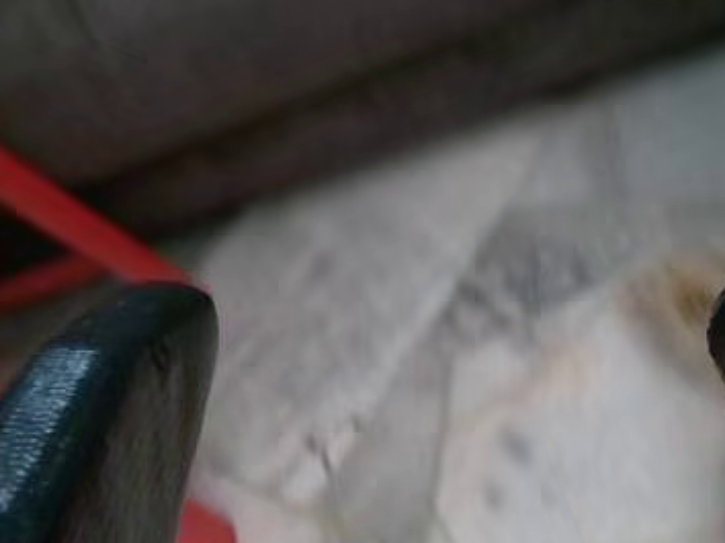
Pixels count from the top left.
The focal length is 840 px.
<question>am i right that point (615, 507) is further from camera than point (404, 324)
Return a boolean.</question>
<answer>False</answer>
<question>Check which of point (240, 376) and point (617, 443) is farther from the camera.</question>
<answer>Point (240, 376)</answer>
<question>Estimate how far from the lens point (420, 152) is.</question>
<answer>~90.3 cm</answer>
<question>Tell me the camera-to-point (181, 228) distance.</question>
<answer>~95.0 cm</answer>
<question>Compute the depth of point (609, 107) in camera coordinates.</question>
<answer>~86.0 cm</answer>
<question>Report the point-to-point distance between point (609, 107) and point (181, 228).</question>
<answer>~48.7 cm</answer>
